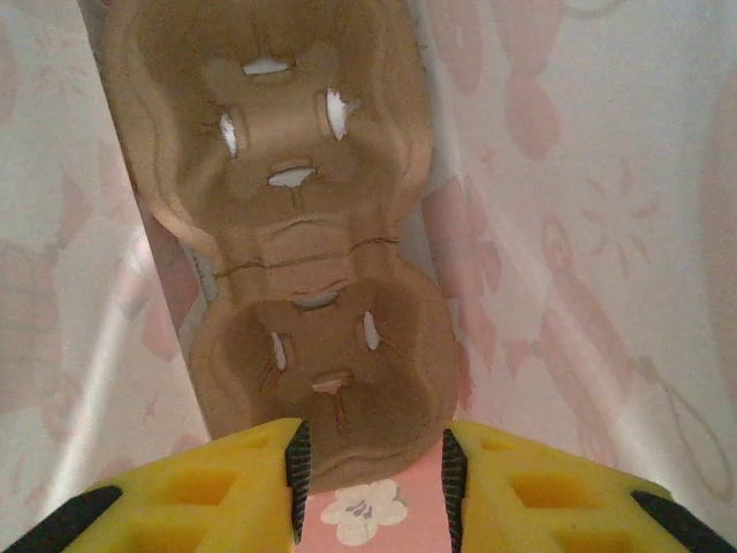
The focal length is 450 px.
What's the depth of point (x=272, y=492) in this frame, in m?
~0.066 m
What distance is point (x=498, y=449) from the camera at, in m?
~0.076 m
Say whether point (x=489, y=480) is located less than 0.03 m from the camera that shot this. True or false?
false
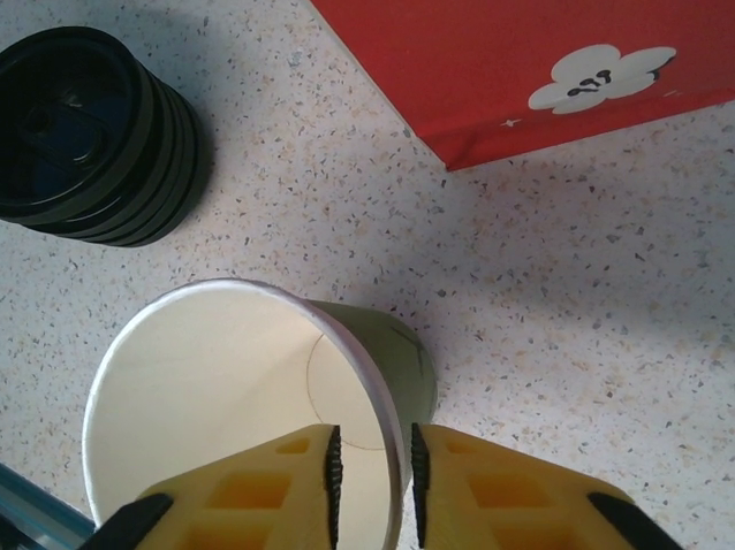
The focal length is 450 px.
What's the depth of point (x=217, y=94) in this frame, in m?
~0.243 m
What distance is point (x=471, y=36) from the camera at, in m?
~0.099 m
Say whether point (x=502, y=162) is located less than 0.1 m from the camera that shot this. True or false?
false
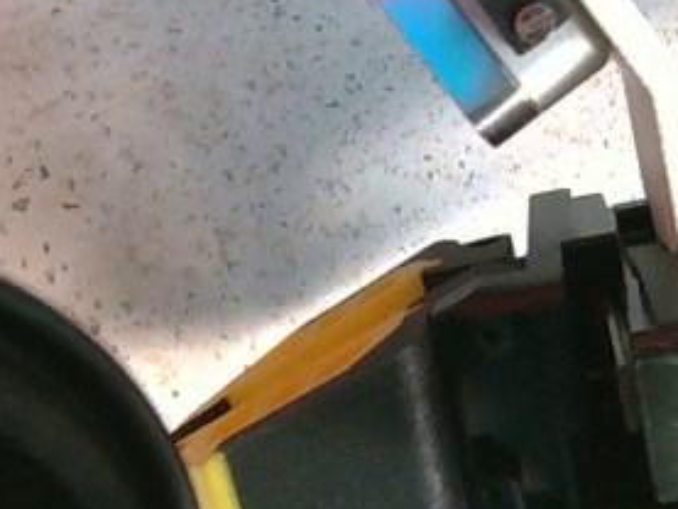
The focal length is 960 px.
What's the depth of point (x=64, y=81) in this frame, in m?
~0.236 m
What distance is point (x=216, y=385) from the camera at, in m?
~0.253 m
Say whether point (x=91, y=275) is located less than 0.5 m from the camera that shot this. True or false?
true
